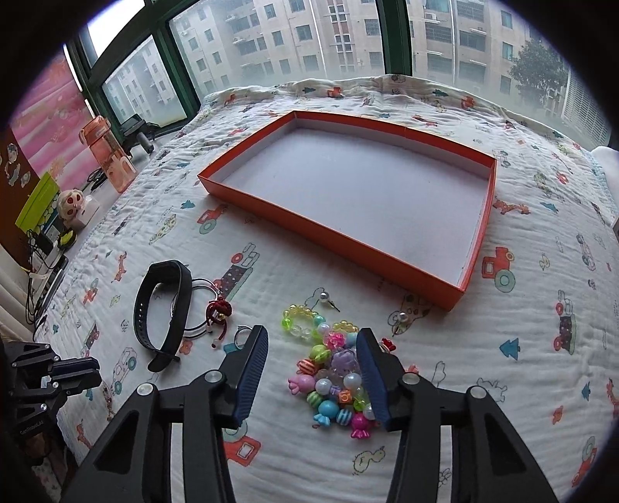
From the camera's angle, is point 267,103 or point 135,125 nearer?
point 267,103

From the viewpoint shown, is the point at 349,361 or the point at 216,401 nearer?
the point at 216,401

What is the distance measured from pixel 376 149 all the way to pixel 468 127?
0.193m

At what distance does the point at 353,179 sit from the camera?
0.236 m

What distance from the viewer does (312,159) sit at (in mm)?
273

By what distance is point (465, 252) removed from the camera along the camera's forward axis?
163 mm

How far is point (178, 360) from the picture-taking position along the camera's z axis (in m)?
0.156

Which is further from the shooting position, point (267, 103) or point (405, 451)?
point (267, 103)

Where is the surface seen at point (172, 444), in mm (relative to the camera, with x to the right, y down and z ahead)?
(-101, 129, 116)

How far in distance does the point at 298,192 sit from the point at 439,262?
15.5 centimetres

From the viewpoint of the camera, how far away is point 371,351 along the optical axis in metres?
0.091

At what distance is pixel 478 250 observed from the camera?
12.9 cm

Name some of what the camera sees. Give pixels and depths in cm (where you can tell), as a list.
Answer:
- bed (522, 348)
- bead bracelet (333, 381)
- orange tray (445, 283): 12.1 cm
- black wristband (163, 310): 18.8 cm

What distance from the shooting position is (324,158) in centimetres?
26.9

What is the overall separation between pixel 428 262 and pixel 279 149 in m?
0.251

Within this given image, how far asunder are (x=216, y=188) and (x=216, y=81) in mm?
546

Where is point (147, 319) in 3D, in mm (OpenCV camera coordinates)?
(-155, 49, 185)

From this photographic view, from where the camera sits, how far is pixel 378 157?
0.253 meters
